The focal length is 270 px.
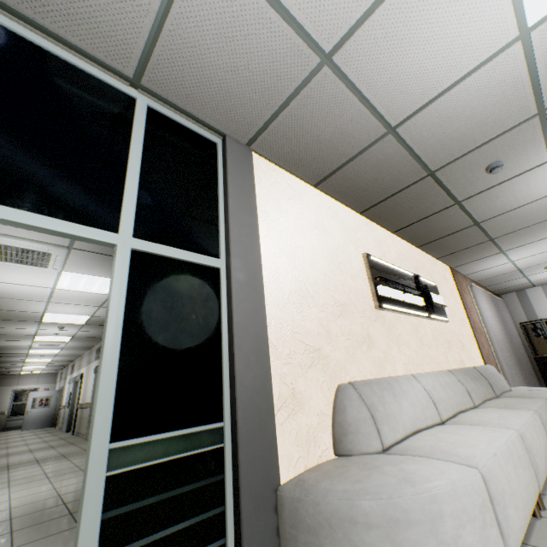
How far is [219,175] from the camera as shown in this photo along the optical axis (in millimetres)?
2359

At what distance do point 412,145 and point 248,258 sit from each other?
2.14 meters

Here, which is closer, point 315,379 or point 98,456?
point 98,456

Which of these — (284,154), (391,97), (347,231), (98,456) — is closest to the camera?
(98,456)

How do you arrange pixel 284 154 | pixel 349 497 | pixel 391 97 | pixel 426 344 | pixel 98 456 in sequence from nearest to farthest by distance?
pixel 98 456, pixel 349 497, pixel 391 97, pixel 284 154, pixel 426 344

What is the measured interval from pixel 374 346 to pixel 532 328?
8.86m

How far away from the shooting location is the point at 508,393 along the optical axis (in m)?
4.55

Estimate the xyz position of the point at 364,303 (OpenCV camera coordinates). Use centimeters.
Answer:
(106, 35, 318)

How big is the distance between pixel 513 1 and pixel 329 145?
146cm

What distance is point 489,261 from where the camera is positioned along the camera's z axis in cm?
628

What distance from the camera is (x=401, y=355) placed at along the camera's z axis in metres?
3.35

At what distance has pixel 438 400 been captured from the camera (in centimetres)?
293

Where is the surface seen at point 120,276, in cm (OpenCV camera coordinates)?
(-86, 2, 154)

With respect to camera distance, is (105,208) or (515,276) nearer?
(105,208)

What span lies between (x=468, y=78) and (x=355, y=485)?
3036mm

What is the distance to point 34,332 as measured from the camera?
27.6 ft

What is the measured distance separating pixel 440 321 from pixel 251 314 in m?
4.11

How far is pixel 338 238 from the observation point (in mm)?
3307

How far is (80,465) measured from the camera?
5508mm

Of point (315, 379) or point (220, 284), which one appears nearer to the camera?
point (220, 284)

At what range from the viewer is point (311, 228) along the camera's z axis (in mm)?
2967

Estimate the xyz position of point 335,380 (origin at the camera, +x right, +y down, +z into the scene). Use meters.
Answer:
(0.54, 0.93, 2.38)

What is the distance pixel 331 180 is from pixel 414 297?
2145 mm
